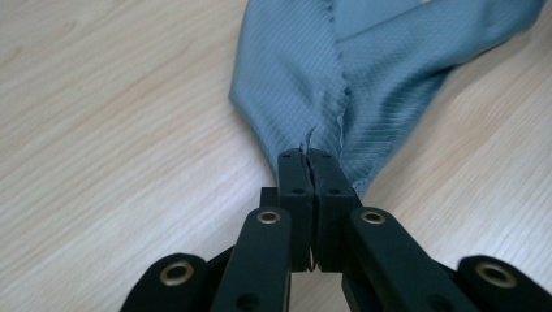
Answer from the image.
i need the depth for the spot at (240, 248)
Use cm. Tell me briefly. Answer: Depth: 6.1 cm.
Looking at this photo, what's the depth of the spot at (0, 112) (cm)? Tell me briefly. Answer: Depth: 18.2 cm.
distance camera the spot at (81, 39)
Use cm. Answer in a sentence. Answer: I'd estimate 21.2 cm.
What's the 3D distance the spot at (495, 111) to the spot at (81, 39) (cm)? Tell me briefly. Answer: About 28.0 cm.
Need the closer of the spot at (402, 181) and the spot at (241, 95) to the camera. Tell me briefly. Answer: Closer: the spot at (402, 181)
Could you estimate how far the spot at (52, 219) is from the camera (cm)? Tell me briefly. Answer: Estimated at 14.4 cm.
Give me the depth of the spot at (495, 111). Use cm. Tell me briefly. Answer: Roughly 15.2 cm.
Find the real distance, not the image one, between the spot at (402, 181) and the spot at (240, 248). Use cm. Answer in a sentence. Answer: My estimate is 10.4 cm.
